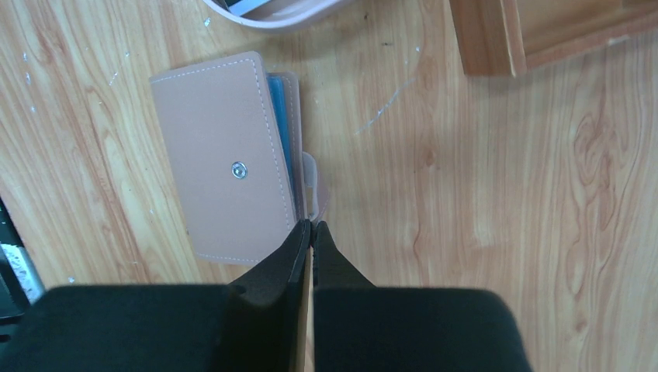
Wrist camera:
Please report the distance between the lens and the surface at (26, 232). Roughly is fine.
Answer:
Estimated at 8 inches.
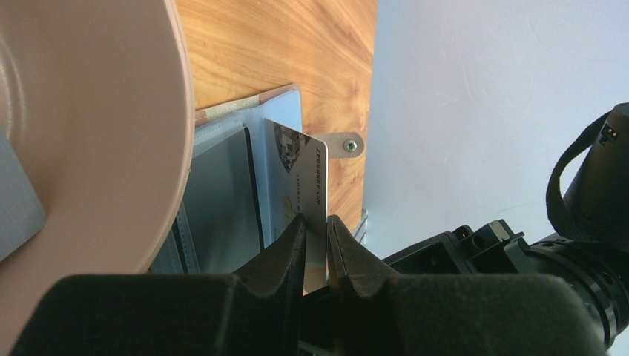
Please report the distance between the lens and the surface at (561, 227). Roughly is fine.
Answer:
Estimated at 7 inches.
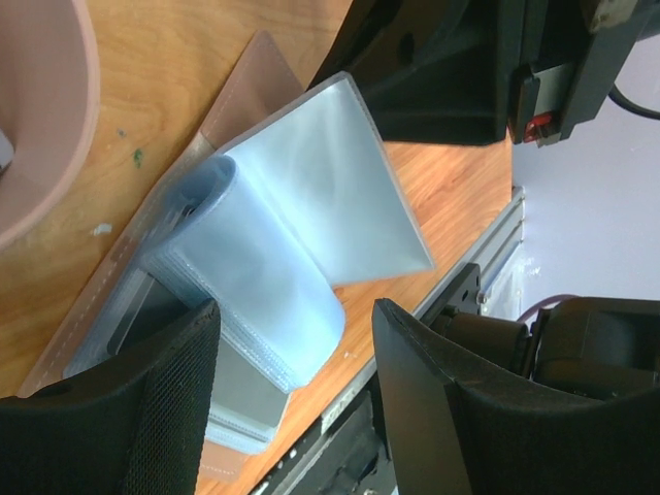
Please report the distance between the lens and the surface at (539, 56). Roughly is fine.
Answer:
Estimated at 5 inches.
